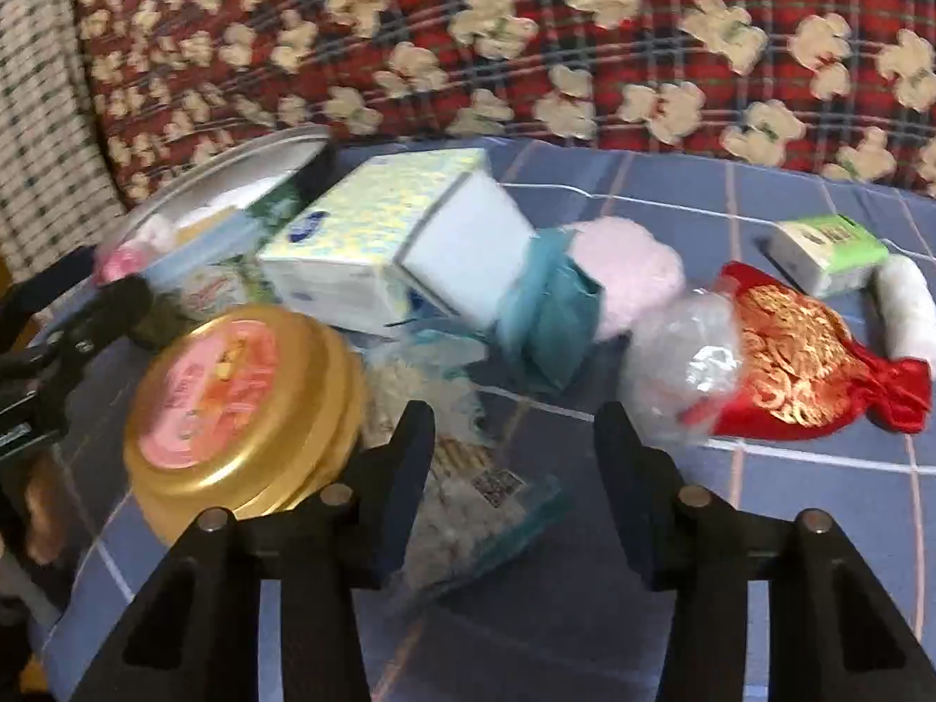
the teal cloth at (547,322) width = 37mm
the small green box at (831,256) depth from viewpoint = 187mm
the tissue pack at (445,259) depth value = 181mm
